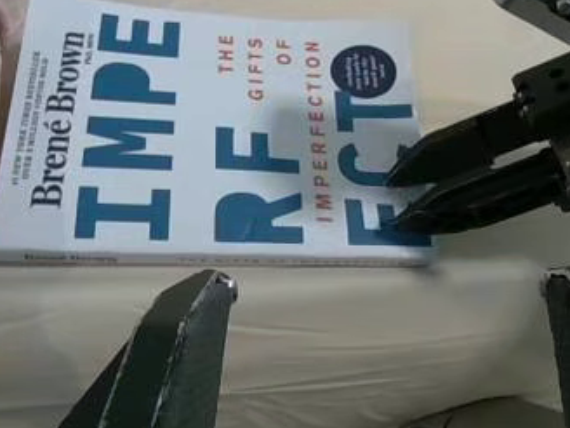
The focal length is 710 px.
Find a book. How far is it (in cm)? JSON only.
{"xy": [176, 138], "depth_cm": 32.4}
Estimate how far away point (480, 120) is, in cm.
32.4
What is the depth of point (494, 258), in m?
0.322
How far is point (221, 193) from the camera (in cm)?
31.5
